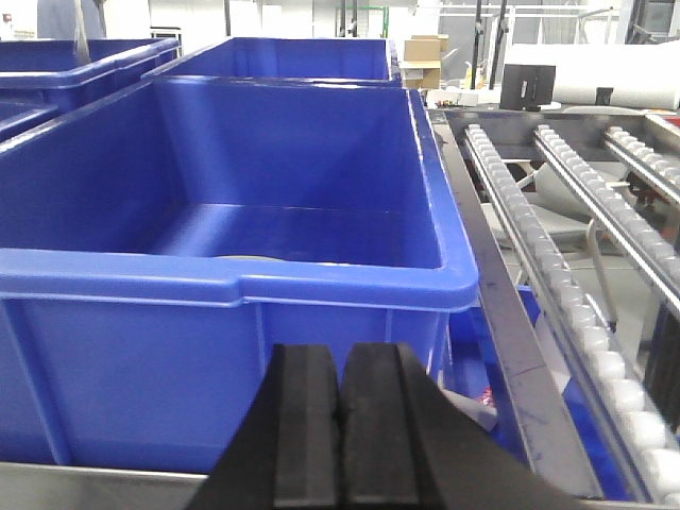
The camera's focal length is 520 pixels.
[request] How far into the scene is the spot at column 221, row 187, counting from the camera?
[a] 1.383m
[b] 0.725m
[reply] b
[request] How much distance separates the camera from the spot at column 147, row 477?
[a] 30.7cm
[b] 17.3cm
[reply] a
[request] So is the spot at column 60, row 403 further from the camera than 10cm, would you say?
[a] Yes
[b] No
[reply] a
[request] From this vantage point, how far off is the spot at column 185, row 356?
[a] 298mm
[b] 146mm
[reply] a
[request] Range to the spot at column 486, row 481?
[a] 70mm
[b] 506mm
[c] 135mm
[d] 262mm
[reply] a
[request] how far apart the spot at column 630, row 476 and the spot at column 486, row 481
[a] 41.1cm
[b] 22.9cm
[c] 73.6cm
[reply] a
